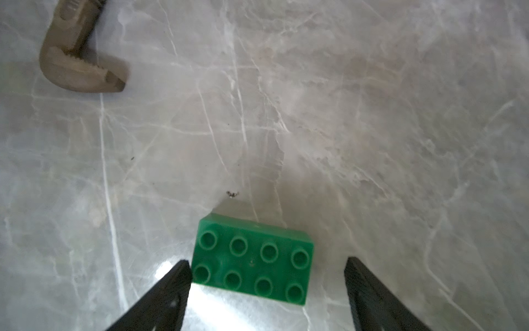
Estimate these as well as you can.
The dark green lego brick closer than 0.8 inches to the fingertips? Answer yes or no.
Yes
